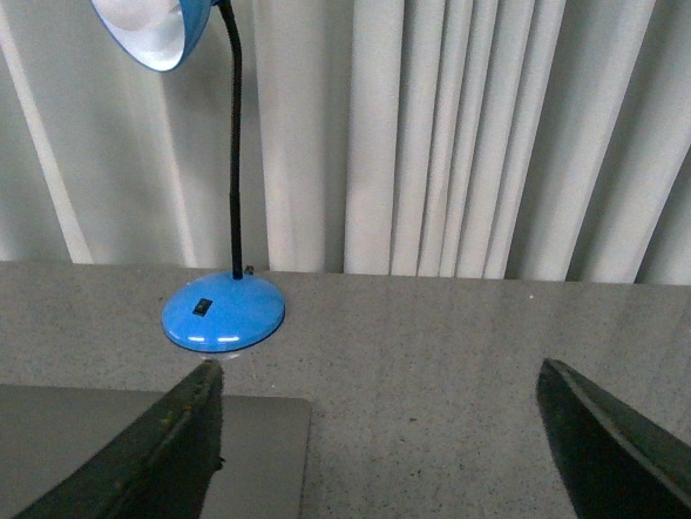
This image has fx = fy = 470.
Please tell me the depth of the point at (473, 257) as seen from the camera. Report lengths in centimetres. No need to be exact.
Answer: 61 centimetres
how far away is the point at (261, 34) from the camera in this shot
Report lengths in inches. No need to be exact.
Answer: 19 inches
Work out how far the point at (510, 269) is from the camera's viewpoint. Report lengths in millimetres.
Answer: 647 millimetres
